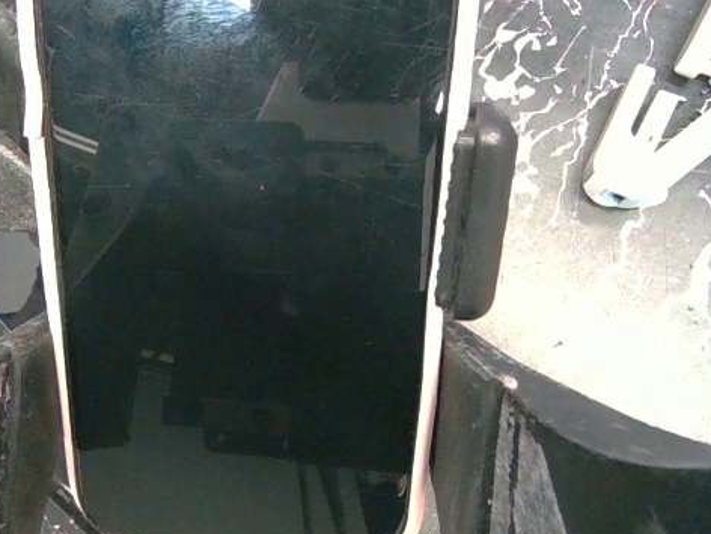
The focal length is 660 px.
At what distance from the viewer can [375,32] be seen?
103 mm

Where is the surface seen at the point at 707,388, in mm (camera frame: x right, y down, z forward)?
(160, 55, 319)

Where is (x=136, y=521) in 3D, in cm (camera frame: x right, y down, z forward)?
(-4.5, 5.2, 13.0)

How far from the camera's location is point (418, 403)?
0.122m

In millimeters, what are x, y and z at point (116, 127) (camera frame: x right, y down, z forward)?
(-41, -24, 106)

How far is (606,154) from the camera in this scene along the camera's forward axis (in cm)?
31.3

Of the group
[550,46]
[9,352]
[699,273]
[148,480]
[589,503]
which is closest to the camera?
[589,503]

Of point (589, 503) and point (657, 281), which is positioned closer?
point (589, 503)

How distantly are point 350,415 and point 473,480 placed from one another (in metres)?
0.026

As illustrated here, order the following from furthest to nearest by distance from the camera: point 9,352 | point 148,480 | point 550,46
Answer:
point 550,46 > point 148,480 > point 9,352

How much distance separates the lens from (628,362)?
32.5 centimetres

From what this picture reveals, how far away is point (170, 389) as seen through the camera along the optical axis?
0.121 m

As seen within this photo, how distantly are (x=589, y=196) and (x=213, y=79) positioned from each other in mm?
269

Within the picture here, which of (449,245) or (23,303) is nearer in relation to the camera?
(449,245)

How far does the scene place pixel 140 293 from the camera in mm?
115

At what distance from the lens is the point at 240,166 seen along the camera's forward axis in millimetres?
109

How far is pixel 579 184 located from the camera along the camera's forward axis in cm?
34.0

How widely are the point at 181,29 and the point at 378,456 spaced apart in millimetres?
84

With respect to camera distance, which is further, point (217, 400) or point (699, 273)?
point (699, 273)

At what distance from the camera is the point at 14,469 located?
0.101m

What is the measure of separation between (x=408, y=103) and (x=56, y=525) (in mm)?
349

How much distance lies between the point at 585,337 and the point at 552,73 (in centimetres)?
13.6

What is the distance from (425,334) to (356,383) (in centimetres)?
1.6
